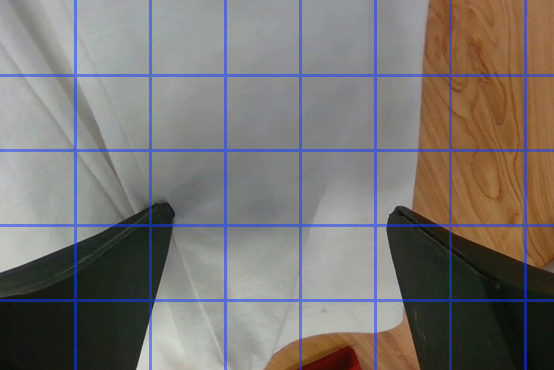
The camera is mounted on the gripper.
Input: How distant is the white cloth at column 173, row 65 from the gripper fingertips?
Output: 6.7 centimeters
